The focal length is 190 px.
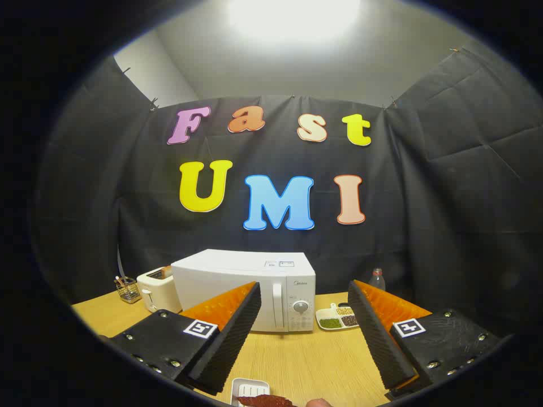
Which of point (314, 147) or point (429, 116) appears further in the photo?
point (314, 147)

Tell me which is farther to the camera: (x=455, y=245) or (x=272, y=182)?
(x=272, y=182)

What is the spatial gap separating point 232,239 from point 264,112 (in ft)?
2.847

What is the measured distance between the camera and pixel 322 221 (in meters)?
0.865

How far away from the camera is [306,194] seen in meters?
0.899

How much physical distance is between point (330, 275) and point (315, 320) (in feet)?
1.194

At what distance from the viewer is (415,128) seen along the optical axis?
2.135 feet

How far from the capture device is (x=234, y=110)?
3.447 ft

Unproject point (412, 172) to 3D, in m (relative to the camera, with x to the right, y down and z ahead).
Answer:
(0.667, -0.184, 0.694)

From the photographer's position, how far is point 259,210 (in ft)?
2.935

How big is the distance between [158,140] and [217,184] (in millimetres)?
639

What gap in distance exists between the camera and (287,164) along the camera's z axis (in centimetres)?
93.7

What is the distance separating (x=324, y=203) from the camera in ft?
2.892

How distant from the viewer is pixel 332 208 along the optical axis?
0.873 meters

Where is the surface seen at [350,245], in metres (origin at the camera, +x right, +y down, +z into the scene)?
(0.379, 0.237, 0.824)

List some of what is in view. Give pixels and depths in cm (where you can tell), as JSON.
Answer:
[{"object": "small bottle", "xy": [376, 279], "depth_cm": 42.5}, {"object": "white microwave", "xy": [245, 270], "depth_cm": 43.2}, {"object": "wire holder", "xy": [127, 289]}, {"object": "wooden table", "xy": [308, 362]}, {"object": "white toaster", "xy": [157, 289]}, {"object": "small white dish", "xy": [249, 390]}]

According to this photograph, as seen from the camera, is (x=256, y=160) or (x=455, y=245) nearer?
(x=455, y=245)

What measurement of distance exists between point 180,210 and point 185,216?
52 mm
